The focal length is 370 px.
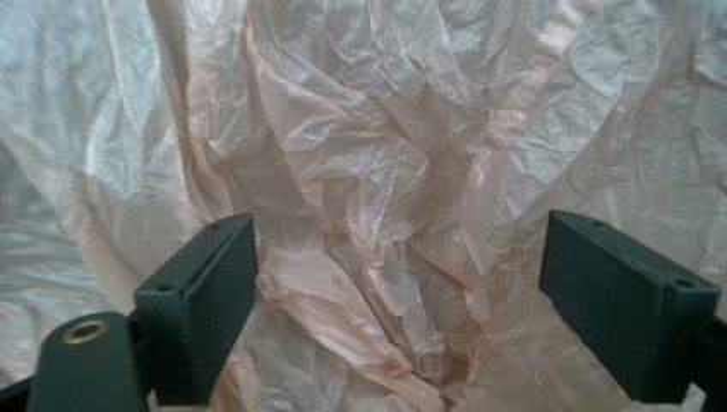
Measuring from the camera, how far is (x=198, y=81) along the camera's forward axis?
0.547 feet

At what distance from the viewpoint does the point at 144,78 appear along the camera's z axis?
0.168m

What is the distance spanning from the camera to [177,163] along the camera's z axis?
0.551ft

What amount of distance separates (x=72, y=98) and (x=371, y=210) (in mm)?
148

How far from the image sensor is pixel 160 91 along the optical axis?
6.64 inches

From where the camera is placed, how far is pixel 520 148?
16.3 centimetres

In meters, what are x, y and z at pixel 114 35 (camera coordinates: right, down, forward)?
(-0.113, -0.078, 0.168)

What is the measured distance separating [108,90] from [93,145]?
0.026 meters

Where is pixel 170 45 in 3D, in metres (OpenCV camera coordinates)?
(-0.087, -0.073, 0.168)

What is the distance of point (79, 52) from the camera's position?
17.0cm

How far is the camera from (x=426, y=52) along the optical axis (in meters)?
0.162

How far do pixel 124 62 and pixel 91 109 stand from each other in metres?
0.026

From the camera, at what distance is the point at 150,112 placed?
16.9 centimetres

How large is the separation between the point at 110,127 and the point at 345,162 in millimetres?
110

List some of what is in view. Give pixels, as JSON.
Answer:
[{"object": "inner wall", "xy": [378, 187]}]
